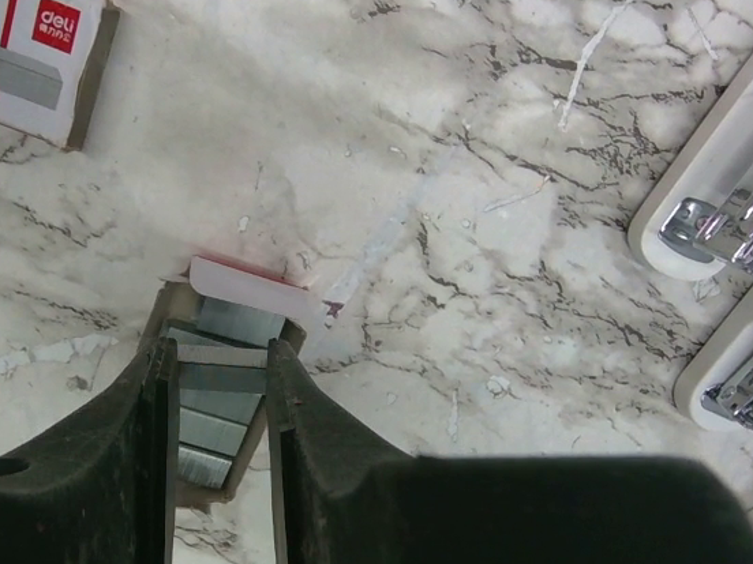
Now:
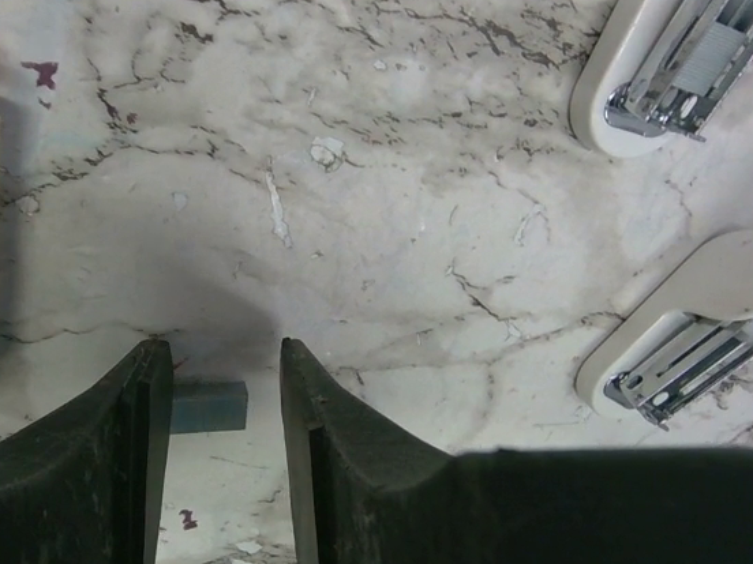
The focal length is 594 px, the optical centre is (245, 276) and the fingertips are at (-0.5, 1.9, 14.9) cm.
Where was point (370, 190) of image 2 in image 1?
[520, 414]
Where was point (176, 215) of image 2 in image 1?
[385, 407]
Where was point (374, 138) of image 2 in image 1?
[532, 382]
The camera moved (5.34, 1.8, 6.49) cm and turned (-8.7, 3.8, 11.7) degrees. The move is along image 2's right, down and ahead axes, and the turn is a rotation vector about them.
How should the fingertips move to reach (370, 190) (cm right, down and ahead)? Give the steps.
Same point in image 1: (520, 414)
Lens distortion: small
Corrected for the turn = (520, 414) rotated by (8.7, -3.8, -11.7) degrees = (482, 268)
Parallax in x = 482 − 370 = 112 px
Pixels from centre = 482 − 245 = 237 px
Depth = (focal length × move right − pixels from centre × move ahead) ÷ parallax = (594 × 5.34 − 237 × 6.49) ÷ 112 = (3171.96 − 1538.13) ÷ 112 = 1633.83 ÷ 112 = 14.6 cm
Right of the camera = (x − centre x) × depth ÷ focal length = (370 − 245) × 14.6 ÷ 594 = 3.1 cm
Down from the camera = (y − centre y) × depth ÷ focal length = (190 − 276) × 14.6 ÷ 594 = -2.1 cm
From the fingertips = (right, down, depth) − fingertips = (3.1, -2.1, 14.6) − (-0.5, 1.9, 14.9) = (3.6, -4.0, -0.3) cm
Between the fingers? no
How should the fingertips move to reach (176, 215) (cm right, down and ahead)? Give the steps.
Same point in image 1: (385, 407)
Lens distortion: small
Corrected for the turn = (385, 407) rotated by (8.7, -3.8, -11.7) degrees = (356, 288)
Parallax in x = 356 − 176 = 180 px
Pixels from centre = 356 − 245 = 111 px
Depth = (focal length × move right − pixels from centre × move ahead) ÷ parallax = (594 × 5.34 − 111 × 6.49) ÷ 180 = (3171.96 − 720.39) ÷ 180 = 2451.57 ÷ 180 = 13.6 cm
Right of the camera = (x − centre x) × depth ÷ focal length = (176 − 245) × 13.6 ÷ 594 = -1.6 cm
Down from the camera = (y − centre y) × depth ÷ focal length = (215 − 276) × 13.6 ÷ 594 = -1.4 cm
From the fingertips = (right, down, depth) − fingertips = (-1.6, -1.4, 13.6) − (-0.5, 1.9, 14.9) = (-1.1, -3.3, -1.3) cm
Between the fingers? no
